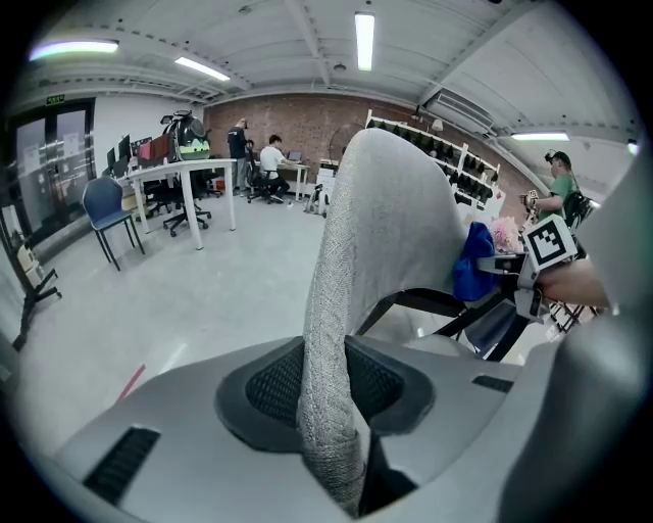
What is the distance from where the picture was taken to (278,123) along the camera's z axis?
9.531ft

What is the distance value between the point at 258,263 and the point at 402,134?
10.947 ft

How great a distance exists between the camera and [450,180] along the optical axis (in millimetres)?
2387

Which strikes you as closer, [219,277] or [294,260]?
[219,277]

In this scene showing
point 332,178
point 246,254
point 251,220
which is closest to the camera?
point 246,254

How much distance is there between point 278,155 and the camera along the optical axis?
8.178 ft

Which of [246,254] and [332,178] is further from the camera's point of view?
[332,178]

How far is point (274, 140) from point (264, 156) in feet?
1.336

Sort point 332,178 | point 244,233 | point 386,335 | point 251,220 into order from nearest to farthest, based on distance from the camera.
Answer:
point 386,335, point 244,233, point 251,220, point 332,178

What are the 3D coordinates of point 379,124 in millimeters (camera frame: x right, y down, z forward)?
(1049, -2596, 2204)

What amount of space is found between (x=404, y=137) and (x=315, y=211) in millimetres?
2278

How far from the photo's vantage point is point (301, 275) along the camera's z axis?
119.0cm

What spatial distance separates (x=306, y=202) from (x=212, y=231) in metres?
2.161

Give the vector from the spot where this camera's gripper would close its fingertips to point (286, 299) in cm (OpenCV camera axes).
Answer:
(-24.5, 18.6, 84.9)

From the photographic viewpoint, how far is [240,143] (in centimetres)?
248.0

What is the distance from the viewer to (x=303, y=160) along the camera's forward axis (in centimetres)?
332.2

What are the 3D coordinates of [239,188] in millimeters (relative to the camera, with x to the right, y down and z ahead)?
(-2037, -1810, 3265)

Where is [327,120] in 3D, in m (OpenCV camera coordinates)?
(0.092, -3.252, 2.757)

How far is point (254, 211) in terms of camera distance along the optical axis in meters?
2.314

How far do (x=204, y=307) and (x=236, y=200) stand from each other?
2.809 metres

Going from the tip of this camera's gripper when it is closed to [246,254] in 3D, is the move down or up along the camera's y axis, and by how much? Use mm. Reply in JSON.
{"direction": "up", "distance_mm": 124}

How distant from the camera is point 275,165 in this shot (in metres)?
2.576

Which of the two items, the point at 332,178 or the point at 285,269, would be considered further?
the point at 332,178

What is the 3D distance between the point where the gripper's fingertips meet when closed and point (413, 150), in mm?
276

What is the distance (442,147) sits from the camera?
7.032 ft

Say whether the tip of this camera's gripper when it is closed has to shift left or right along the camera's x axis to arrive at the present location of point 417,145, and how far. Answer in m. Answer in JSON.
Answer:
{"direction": "right", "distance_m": 1.824}

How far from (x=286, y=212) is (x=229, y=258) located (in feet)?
4.940
